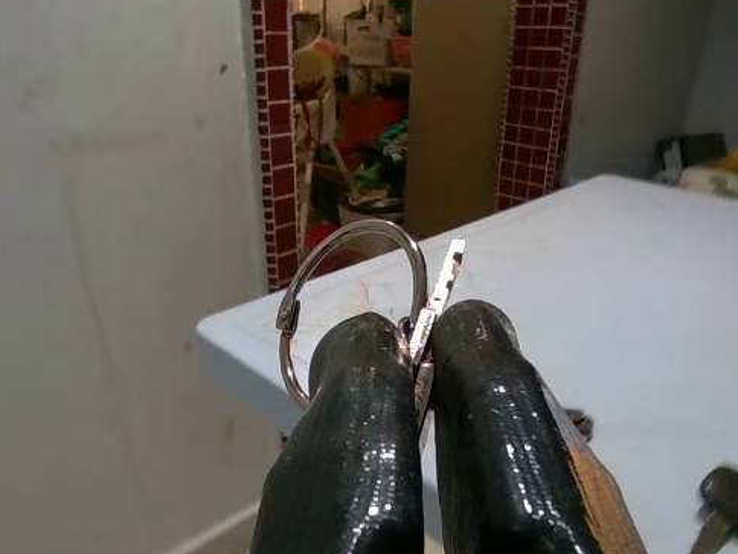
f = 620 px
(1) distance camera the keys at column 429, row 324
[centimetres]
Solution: Looks like 10.4 cm.
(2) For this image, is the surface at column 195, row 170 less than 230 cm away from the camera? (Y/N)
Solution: Y
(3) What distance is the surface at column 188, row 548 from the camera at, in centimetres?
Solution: I'd say 113.3 cm.
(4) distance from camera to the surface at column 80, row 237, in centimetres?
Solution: 86.2 cm from the camera.
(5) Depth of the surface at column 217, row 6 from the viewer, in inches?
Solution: 35.9 in or so.
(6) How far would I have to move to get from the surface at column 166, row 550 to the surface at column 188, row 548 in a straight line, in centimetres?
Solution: Close to 4.2 cm.
